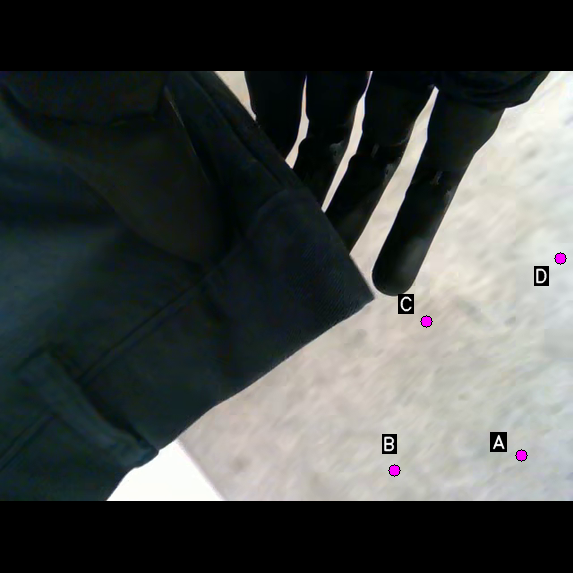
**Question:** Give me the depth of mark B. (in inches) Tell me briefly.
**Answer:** About 23.5 in.

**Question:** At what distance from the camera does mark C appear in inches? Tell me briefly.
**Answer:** Close to 24.8 in.

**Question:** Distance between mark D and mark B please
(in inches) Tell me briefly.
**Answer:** Approximately 18.2 in.

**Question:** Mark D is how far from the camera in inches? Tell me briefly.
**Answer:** Maybe 23.5 in.

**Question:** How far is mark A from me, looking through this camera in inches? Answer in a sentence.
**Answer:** I'd estimate 22.0 in.

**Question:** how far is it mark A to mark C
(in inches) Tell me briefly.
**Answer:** Just about 9.9 in.

